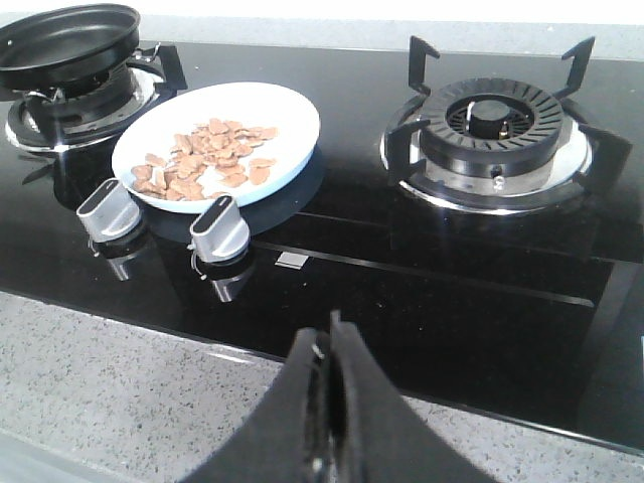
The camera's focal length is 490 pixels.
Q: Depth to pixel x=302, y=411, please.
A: 7.8 cm
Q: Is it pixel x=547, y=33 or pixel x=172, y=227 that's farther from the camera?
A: pixel x=547, y=33
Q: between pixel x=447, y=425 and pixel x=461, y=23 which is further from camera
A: pixel x=461, y=23
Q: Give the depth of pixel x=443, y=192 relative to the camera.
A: 37.7 cm
